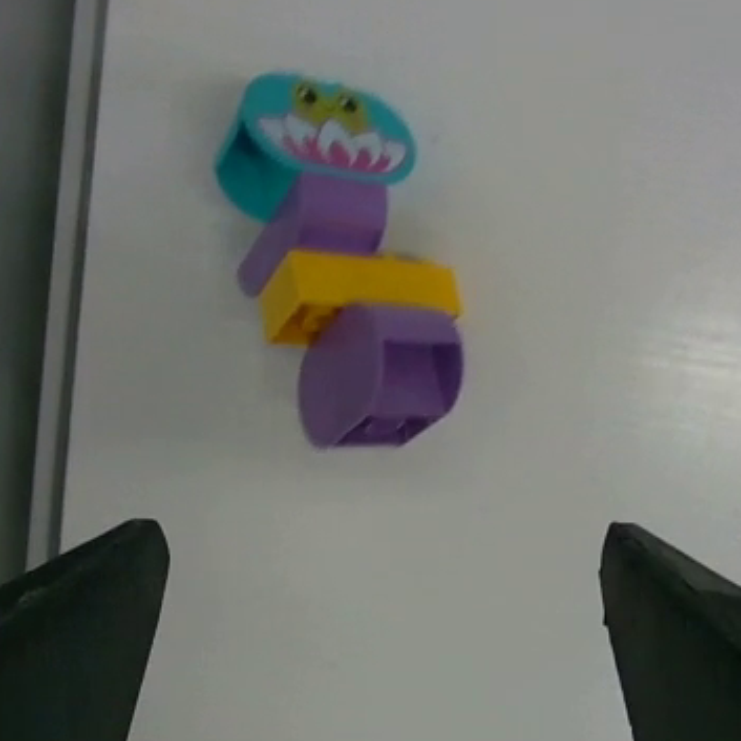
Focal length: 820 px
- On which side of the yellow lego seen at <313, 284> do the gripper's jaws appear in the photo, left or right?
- Right.
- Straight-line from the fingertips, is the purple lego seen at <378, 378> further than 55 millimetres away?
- Yes.
